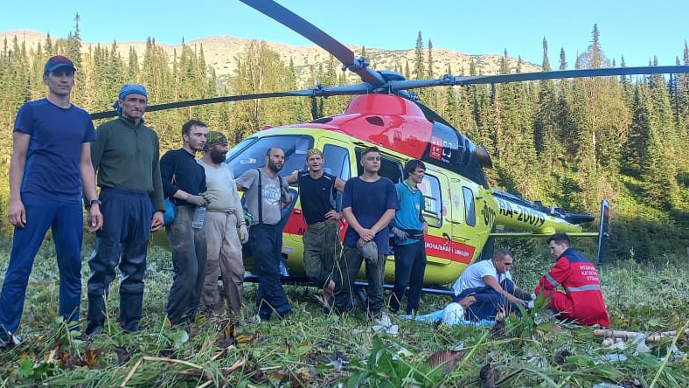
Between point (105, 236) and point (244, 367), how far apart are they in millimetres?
2217

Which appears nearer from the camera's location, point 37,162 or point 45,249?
point 37,162

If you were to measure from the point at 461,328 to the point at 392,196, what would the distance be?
242 cm

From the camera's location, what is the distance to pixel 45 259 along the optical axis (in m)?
11.3

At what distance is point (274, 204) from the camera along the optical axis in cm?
591

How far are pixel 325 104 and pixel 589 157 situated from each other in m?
24.3

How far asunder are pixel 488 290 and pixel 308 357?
3.54 m

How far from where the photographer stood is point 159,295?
7.16 meters

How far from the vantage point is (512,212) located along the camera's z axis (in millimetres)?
9440

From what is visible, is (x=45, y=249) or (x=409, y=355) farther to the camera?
(x=45, y=249)

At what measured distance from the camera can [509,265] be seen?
21.5 ft

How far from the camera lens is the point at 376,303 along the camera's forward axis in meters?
6.13

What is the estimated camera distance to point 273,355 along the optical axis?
9.28 feet

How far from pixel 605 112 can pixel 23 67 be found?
61.2 meters

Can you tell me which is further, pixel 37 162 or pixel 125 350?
pixel 37 162

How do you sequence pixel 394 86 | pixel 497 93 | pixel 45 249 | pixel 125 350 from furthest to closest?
1. pixel 497 93
2. pixel 45 249
3. pixel 394 86
4. pixel 125 350

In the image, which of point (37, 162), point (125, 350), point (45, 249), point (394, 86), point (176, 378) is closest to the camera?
point (176, 378)

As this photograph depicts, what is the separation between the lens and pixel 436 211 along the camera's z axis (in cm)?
794

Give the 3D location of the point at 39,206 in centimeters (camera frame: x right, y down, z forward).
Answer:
(-189, 8, 397)

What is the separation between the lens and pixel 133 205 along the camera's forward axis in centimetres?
452

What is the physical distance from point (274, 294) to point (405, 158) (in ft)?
9.49

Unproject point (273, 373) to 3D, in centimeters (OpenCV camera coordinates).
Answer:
(-28, 71, 253)

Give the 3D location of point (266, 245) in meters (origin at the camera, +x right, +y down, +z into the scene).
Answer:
(-0.71, 0.46, 5.79)
